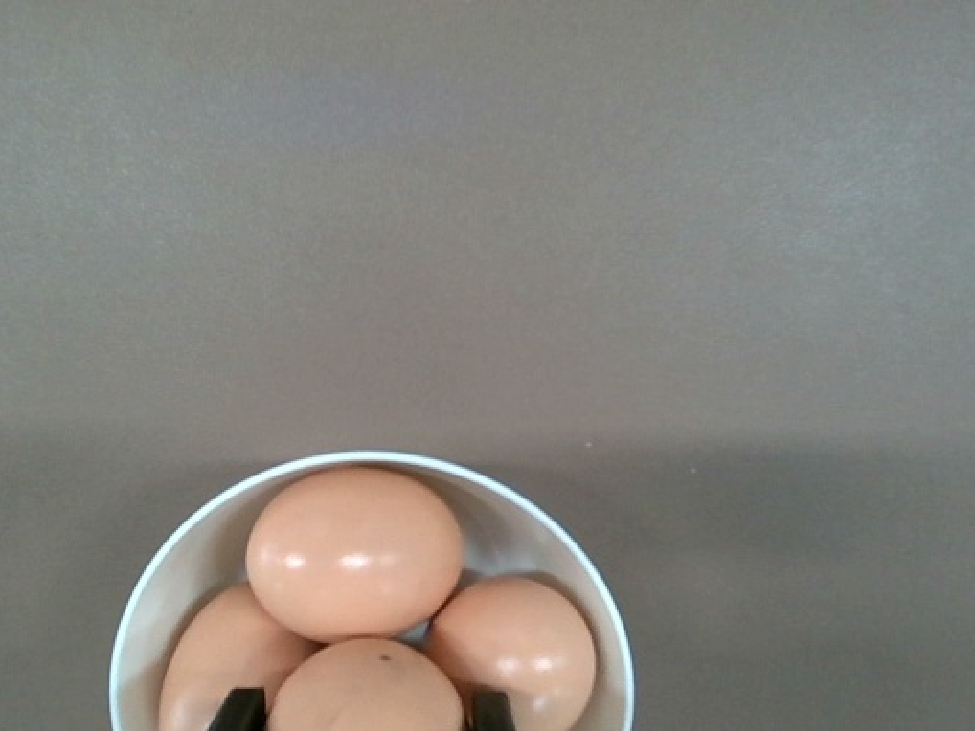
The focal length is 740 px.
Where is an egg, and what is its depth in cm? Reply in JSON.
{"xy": [353, 553], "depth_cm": 15.8}
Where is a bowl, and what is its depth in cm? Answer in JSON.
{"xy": [512, 536], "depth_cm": 18.2}
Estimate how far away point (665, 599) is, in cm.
21.0
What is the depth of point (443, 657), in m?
0.168
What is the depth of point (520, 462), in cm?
20.2
